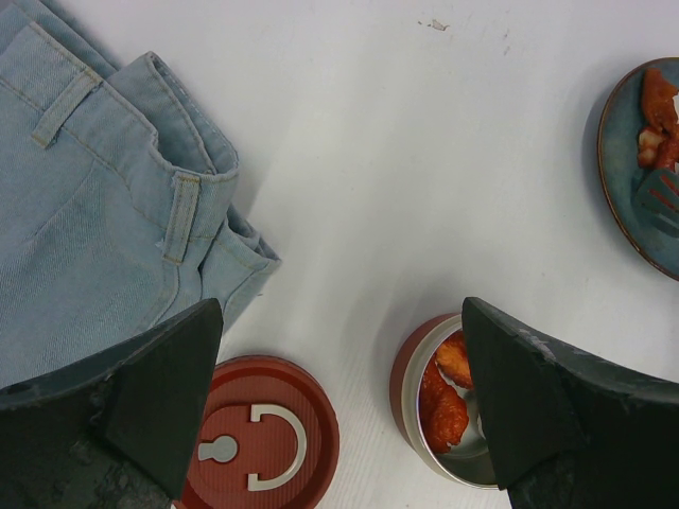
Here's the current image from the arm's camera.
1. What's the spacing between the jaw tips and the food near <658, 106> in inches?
15.0
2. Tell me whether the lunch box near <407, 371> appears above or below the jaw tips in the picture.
below
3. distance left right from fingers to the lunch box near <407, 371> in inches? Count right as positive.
+1.7
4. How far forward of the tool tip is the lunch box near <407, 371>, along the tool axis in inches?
1.4
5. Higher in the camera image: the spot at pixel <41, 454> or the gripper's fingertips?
the gripper's fingertips
